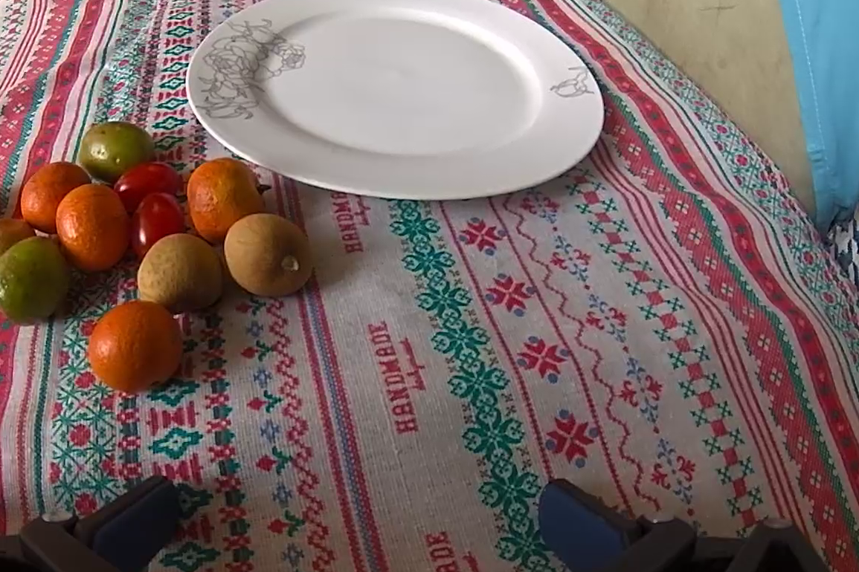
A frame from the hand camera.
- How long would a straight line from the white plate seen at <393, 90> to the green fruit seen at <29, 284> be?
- Around 18.5 cm
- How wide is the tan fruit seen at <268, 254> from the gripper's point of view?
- Around 2.8 cm
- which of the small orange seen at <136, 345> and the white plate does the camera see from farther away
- The white plate
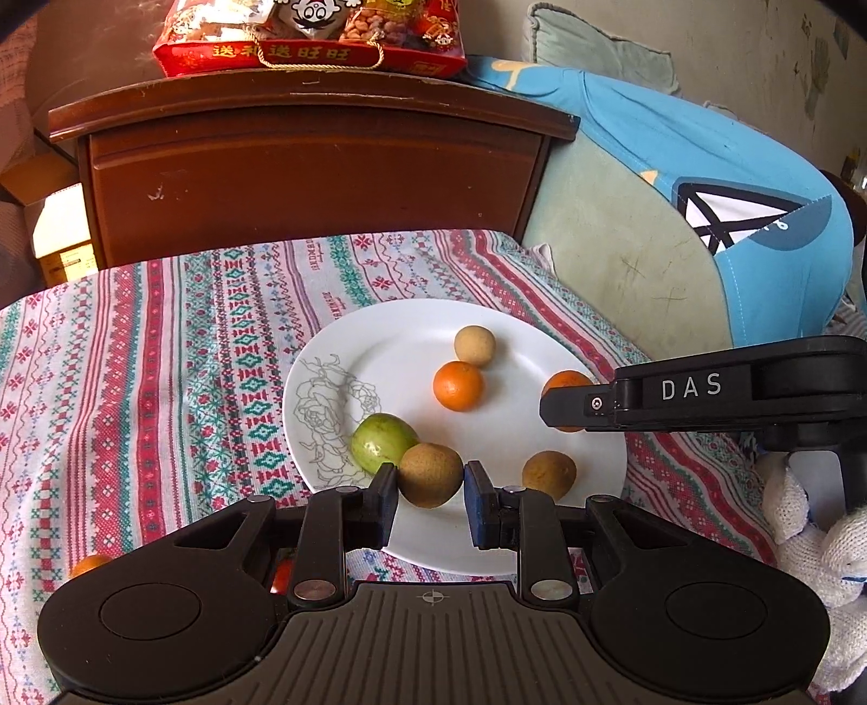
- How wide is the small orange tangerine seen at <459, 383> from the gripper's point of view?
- Around 2.9 cm
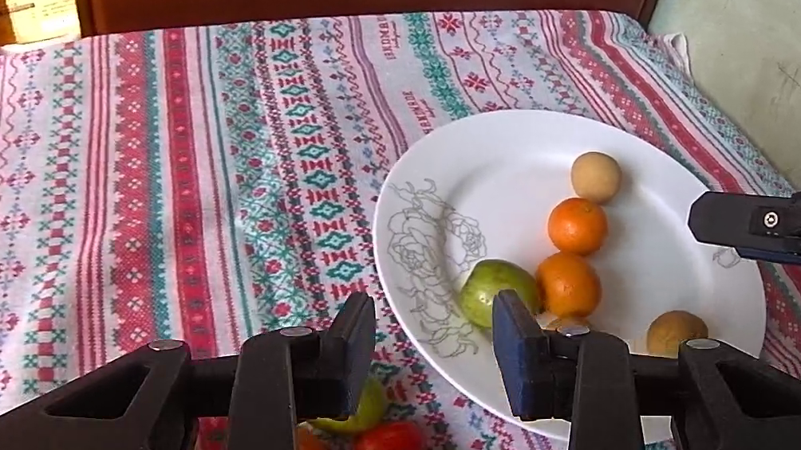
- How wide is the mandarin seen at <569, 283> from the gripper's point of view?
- Around 2.6 cm
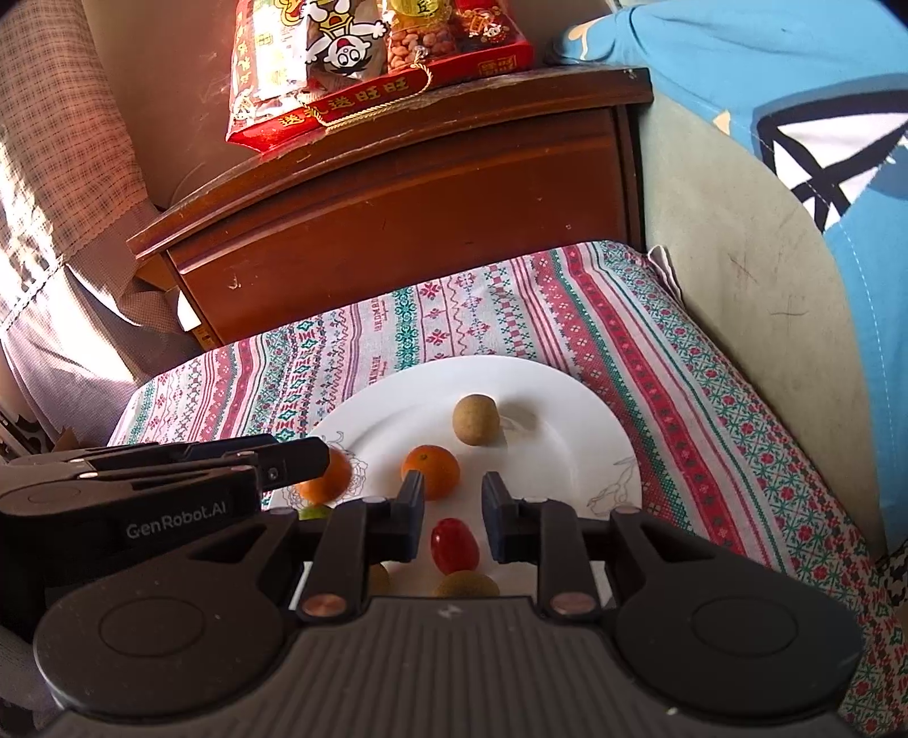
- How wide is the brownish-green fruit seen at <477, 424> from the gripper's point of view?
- Around 2.6 cm
